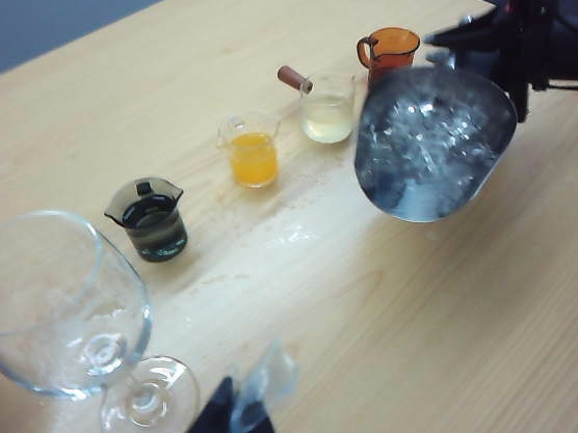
which is nearer, the spot at pixel (348, 97) or the spot at pixel (448, 81)
The spot at pixel (448, 81).

Would you say the spot at pixel (446, 157) is behind the spot at pixel (125, 204), depth-wise, from the camera's view?
No.

Estimate how far from the lens the spot at pixel (371, 108) is. Report lengths in m.
Approx. 0.392 metres.

Estimate the distance from the camera to the spot at pixel (235, 375). Report lengths in m.
Approx. 0.377 metres.

How far does the spot at pixel (448, 81) sit from the spot at pixel (446, 157)? Report lengths in m.
Approx. 0.074 metres.

From the viewpoint of this shot, is the spot at pixel (45, 221) under 0.4 metres away?
Yes.

Measure the straight-line distance from the spot at pixel (45, 221) to the spot at pixel (348, 97). Report lengths in m.
Approx. 0.372 metres.

